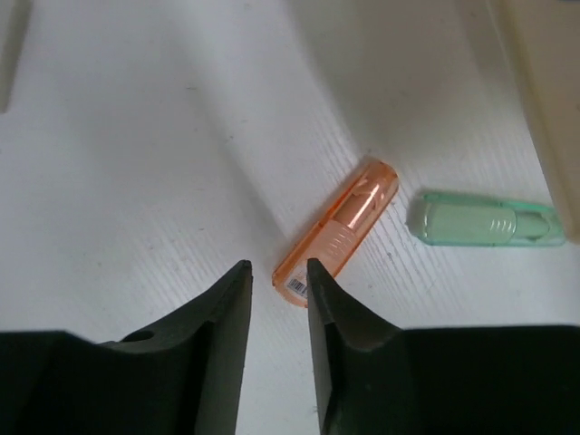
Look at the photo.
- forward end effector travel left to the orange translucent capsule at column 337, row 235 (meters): 0.028
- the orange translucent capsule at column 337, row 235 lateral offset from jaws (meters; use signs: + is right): 0.028
